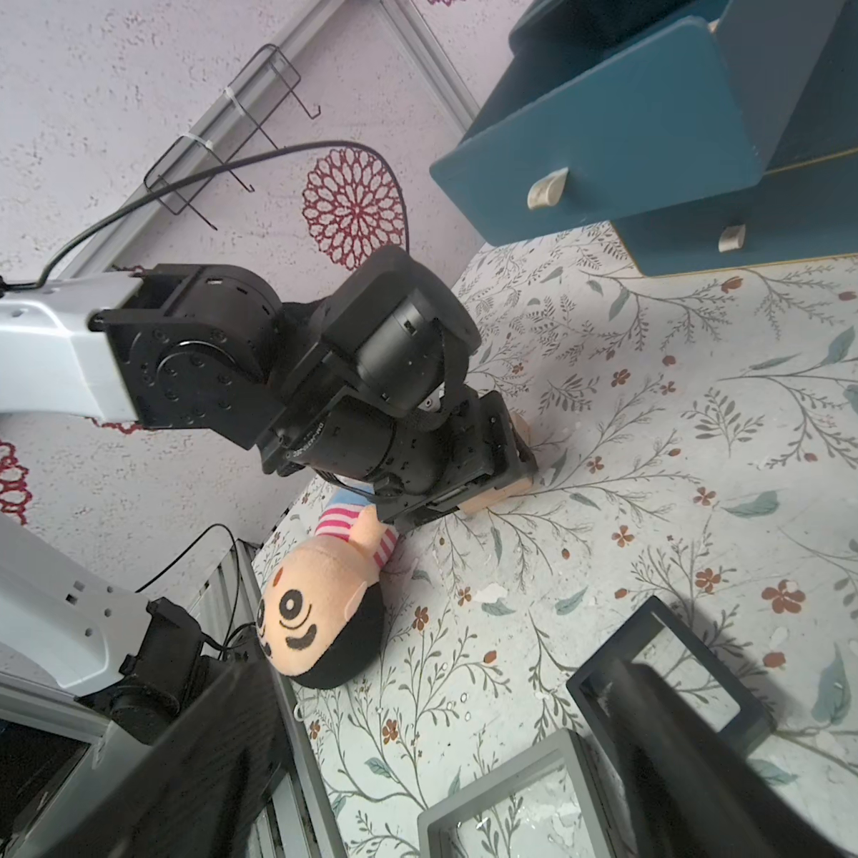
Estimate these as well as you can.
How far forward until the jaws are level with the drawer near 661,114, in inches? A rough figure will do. ~7 inches
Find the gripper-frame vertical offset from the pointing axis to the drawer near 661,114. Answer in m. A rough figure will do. 0.10 metres up
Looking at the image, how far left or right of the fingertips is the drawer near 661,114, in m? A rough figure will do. 0.09 metres to the right
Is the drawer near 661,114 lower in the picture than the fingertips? no
